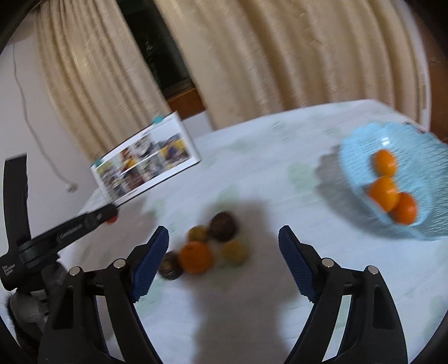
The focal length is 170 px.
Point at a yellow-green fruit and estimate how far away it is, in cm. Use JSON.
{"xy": [234, 252], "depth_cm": 17.7}
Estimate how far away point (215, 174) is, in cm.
35.2
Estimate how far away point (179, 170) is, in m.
0.425
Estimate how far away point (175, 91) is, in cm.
76.2
